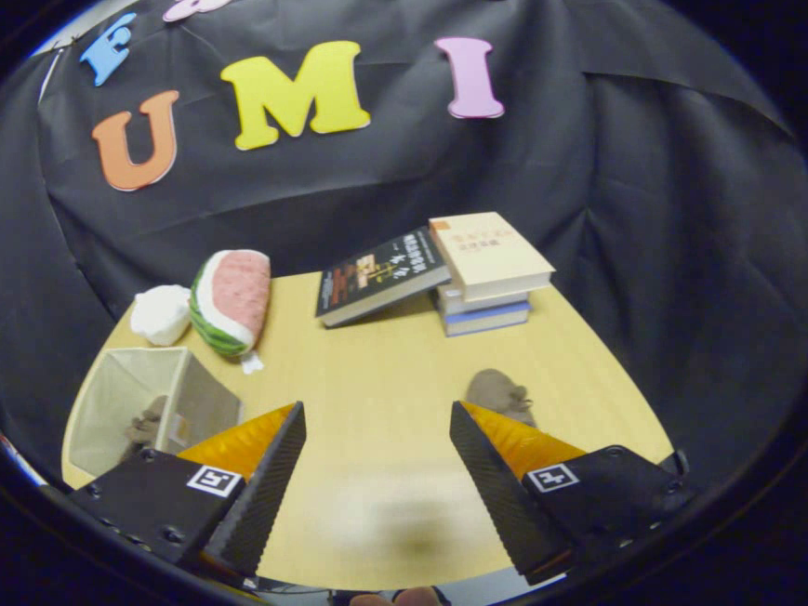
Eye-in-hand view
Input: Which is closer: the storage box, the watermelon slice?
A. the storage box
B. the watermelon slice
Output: A.
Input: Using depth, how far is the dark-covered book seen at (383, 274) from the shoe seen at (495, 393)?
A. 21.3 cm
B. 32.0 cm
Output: B.
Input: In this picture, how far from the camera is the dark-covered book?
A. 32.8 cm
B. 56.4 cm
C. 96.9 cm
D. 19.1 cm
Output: B.
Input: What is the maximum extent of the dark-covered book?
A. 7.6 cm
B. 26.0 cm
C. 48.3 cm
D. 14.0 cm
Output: B.
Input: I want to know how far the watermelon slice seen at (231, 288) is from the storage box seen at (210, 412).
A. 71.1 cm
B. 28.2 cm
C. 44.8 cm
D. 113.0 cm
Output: B.
